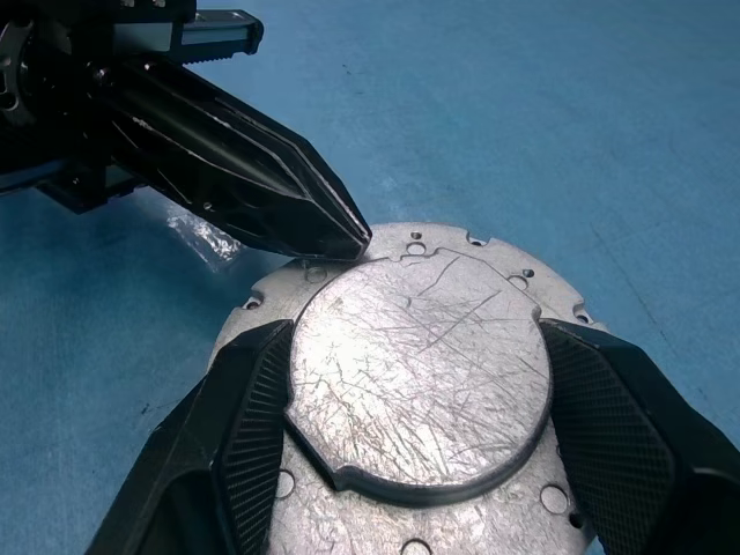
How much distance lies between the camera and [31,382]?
0.428 feet

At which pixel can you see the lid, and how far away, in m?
(419,382), 0.091 m

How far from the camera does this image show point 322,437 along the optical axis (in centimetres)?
8.4

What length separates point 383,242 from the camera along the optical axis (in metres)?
0.122

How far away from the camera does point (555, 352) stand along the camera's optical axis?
9.4cm

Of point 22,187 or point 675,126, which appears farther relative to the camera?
point 675,126

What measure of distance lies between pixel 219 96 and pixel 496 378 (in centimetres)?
9.3

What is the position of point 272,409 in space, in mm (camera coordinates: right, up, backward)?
(-17, -24, -83)

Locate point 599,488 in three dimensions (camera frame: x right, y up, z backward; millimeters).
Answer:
(39, -35, -74)

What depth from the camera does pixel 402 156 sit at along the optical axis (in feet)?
0.650

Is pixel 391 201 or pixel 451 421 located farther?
pixel 391 201

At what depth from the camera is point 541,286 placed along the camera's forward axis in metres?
0.113

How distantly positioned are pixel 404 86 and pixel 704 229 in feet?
0.502

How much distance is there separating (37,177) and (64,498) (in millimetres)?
82

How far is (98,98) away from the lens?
10.4cm

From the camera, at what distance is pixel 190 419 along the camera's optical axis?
0.221 feet

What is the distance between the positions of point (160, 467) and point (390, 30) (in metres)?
0.263

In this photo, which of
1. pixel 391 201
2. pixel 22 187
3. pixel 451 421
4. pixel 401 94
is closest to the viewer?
pixel 451 421
